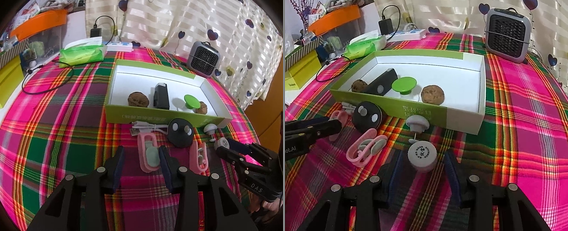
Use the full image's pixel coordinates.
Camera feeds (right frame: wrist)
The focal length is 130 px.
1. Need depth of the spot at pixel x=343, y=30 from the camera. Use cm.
Maybe 42.2 cm.
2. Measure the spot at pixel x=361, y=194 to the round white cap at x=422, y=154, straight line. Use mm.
Looks like 68 mm.
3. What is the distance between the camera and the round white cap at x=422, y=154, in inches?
It's roughly 4.6 in from the lens.
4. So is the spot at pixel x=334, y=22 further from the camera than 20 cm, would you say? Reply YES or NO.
YES
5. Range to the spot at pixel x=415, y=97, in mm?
194 mm, roughly.
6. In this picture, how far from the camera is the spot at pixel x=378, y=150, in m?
That's 0.137 m.
